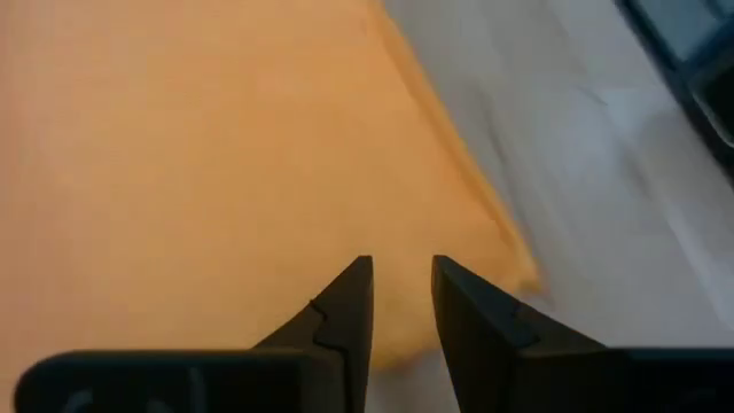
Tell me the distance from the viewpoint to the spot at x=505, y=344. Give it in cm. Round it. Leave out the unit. 6
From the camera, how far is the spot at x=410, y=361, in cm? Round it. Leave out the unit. 12
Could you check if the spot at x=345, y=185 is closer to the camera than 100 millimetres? no
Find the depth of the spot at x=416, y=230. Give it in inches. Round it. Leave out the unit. 6
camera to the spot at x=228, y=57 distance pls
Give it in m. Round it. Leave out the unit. 0.17
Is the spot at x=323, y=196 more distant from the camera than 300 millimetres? no
